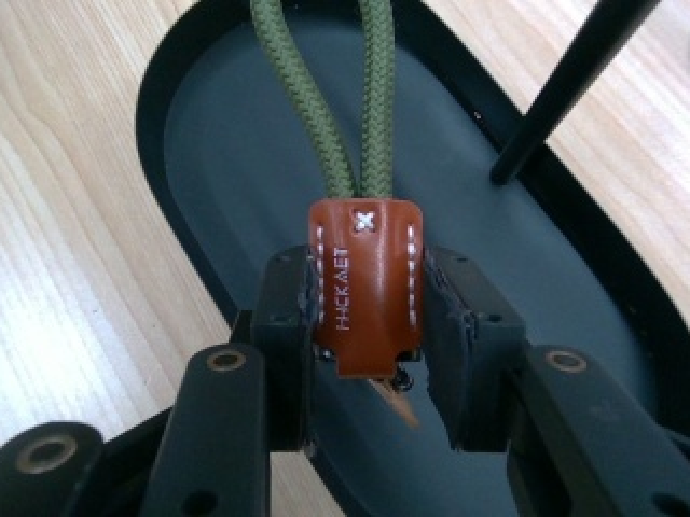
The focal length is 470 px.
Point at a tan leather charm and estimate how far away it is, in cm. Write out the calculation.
Position in the image: (363, 231)
Edge pixels: (365, 199), (365, 378)
Apparent size = 378 - 199 = 179 px
Physical size ≈ 3.3 cm
Distance = focal length · physical size / apparent size = 470 · 3.3 / 179 = 8.7 cm
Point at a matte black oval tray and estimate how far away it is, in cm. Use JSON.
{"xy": [227, 156], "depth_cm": 24.0}
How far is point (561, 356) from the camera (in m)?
0.071
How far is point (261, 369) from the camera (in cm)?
6.9
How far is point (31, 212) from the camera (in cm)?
24.4
